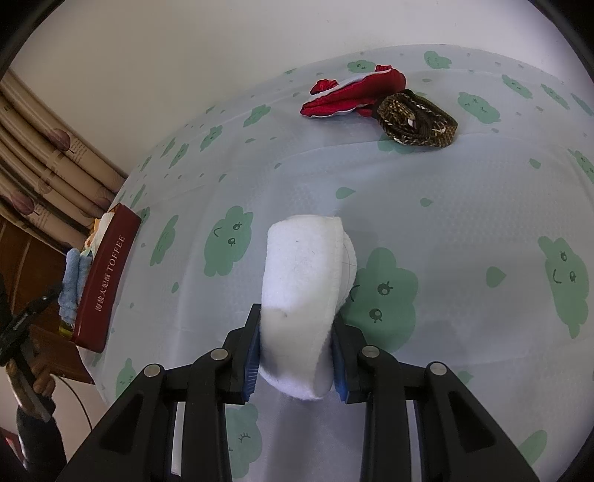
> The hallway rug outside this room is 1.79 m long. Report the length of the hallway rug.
The hallway rug is 1.79 m long.
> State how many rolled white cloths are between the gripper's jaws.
One
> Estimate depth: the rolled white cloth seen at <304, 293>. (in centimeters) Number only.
9.9
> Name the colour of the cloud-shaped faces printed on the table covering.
Green
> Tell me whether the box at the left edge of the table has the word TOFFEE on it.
Yes, the box has the word TOFFEE on it.
